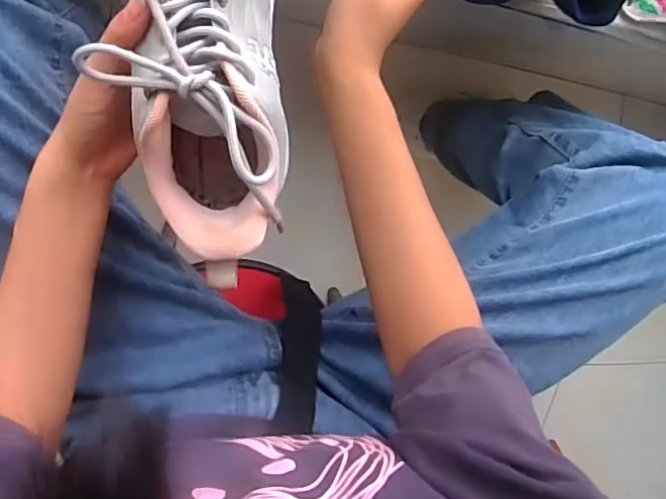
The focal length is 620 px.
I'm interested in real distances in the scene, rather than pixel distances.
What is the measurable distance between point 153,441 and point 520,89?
2.226ft

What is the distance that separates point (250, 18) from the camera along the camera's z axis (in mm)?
290

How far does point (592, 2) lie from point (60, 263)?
1.351 feet

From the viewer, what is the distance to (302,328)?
0.49m

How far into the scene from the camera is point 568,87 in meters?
0.86

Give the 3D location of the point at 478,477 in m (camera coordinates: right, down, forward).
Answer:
(0.075, 0.113, 0.285)

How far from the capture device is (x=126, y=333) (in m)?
0.47

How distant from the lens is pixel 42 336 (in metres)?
0.34

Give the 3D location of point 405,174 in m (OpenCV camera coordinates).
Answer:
(0.046, -0.046, 0.388)

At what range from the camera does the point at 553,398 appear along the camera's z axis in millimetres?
1012

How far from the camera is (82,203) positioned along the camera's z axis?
1.108 ft

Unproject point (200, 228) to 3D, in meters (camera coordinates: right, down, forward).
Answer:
(-0.064, -0.010, 0.297)

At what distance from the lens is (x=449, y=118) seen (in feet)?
2.29

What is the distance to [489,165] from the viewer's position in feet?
1.99
